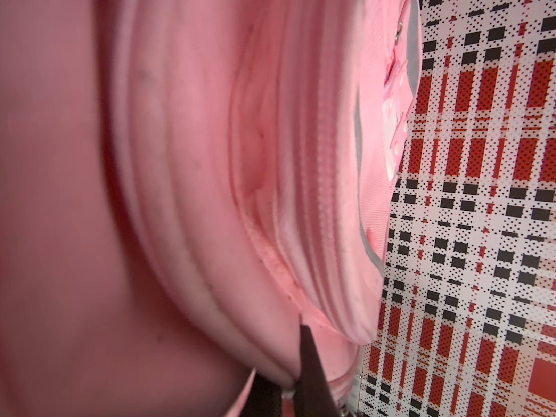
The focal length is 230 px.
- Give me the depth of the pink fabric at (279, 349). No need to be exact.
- That's 3 in.
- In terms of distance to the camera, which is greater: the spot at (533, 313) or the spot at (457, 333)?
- The spot at (457, 333), by depth.
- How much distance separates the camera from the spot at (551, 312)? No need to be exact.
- I'd estimate 16 in.
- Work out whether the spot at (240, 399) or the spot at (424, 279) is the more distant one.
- The spot at (424, 279) is the farther one.
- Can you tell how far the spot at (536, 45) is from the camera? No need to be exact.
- Close to 14 in.
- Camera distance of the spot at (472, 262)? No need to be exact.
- The spot at (472, 262) sits about 18 in away.
